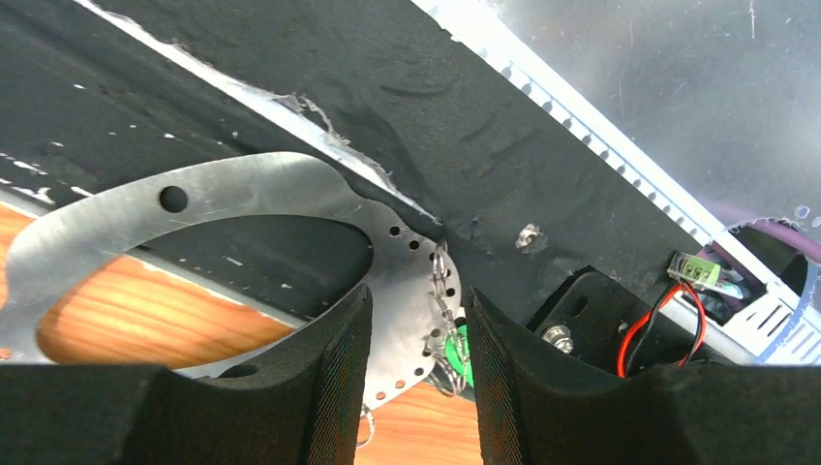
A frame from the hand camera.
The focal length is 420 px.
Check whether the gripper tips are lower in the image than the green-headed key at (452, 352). no
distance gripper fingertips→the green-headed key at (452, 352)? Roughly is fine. 2 in
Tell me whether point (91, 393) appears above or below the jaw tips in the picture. below
